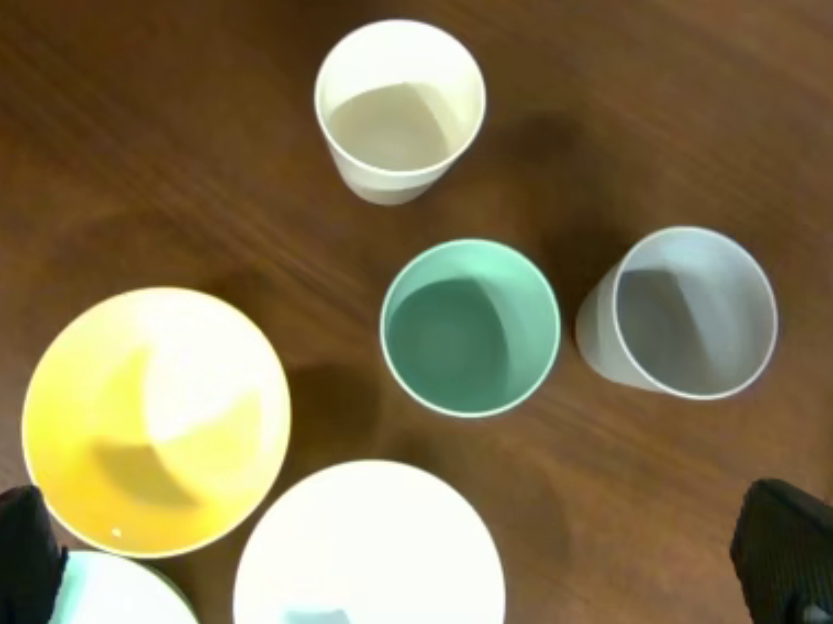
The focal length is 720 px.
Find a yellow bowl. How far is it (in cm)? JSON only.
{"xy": [154, 414], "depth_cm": 36.7}
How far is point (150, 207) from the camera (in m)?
0.392
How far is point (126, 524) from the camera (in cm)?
33.3
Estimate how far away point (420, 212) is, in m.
0.403
